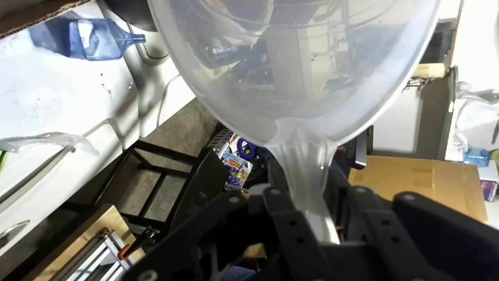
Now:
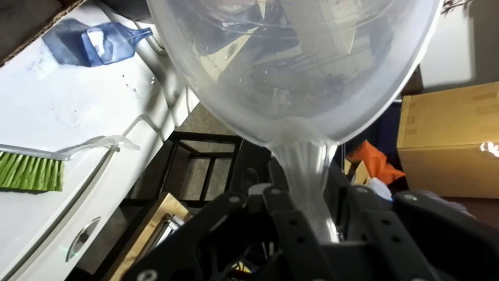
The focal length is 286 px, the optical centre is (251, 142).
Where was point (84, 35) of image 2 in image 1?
[73, 24]
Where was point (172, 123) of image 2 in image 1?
[137, 132]
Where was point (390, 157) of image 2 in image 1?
hidden
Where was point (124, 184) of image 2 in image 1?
[69, 188]
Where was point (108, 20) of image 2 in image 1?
[102, 16]
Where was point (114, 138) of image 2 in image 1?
[73, 137]
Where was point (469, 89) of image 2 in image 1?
[411, 161]
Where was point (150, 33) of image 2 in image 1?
[143, 40]
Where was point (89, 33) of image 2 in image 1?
[79, 24]
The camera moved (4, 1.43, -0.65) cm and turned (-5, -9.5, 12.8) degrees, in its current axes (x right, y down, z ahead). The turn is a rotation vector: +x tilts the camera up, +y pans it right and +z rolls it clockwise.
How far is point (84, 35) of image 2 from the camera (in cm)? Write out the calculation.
In image 1: (73, 24)
Lens distortion: small
Without the rotation = (73, 24) rotated by (5, 9.5, -12.8) degrees = (106, 42)
Parallax in x = 106 − 84 = 22 px
Pixels from centre = 106 − 251 = -145 px
Depth = (focal length × move right − pixels from centre × move ahead) / parallax = (286 × 4 − (-145) × (-0.65)) / 22 = (1144 − 94.25) / 22 = 1049.75 / 22 = 47.7 cm
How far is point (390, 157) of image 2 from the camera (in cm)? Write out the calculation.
In image 1: hidden, so can't triangulate
Depth ≈ 174.6 cm
